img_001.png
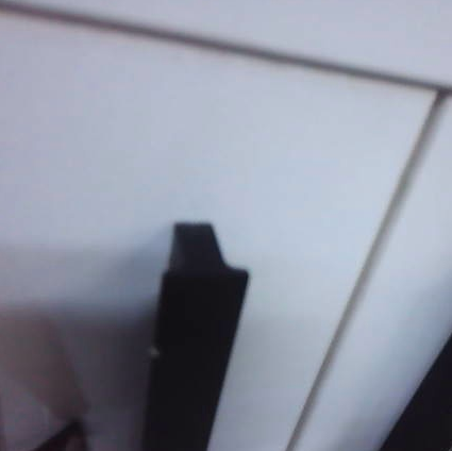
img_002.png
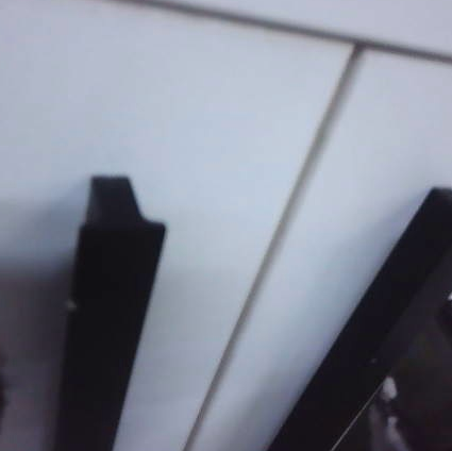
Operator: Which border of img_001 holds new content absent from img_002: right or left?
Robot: Left
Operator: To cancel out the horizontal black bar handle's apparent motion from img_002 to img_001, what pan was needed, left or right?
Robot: Right
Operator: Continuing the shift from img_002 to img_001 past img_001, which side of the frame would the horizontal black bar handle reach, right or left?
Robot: Right
